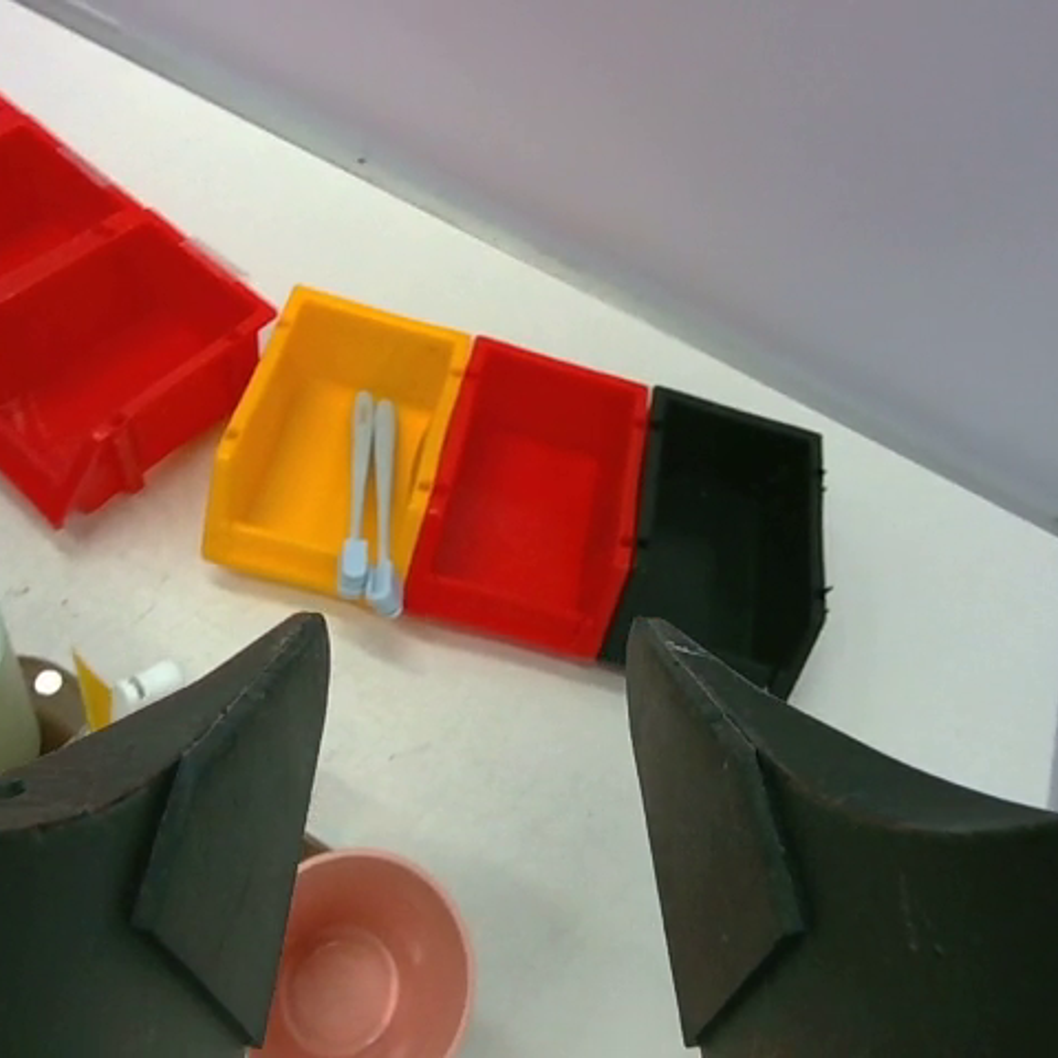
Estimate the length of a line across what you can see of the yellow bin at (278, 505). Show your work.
True size ~ 18.1 cm
Edges: (292, 583), (370, 310)
Size in the image = sqrt((370 - 292)**2 + (583 - 310)**2) = 284 px
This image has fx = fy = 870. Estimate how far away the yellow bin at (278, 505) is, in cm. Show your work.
Distance from the camera = focal length * true size / size in the image = 870 * 18.1 / 284 = 55.4 cm
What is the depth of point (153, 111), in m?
0.719
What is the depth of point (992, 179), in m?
0.543
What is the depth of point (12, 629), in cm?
49.2
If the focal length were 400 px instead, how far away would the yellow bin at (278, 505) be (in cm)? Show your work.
Distance from the camera = focal length * true size / size in the image = 400 * 18.1 / 284 = 25.5 cm
